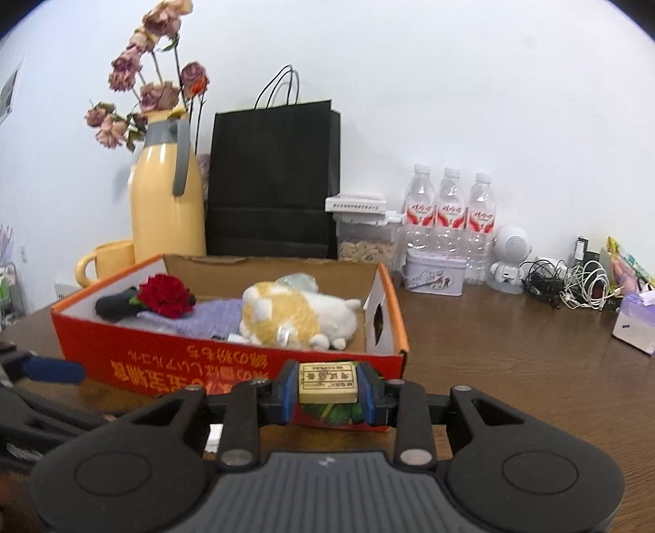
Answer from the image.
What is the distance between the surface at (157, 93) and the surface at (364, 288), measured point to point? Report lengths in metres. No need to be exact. ~0.52 m.
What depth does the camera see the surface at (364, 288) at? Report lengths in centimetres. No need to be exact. ~41 cm.
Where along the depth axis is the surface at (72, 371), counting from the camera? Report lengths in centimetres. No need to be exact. ~17 cm.
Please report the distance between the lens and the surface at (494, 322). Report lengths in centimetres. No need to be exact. ~41 cm.
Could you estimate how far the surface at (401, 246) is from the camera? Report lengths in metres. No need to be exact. ~0.56 m.
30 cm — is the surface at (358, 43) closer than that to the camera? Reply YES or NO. NO.
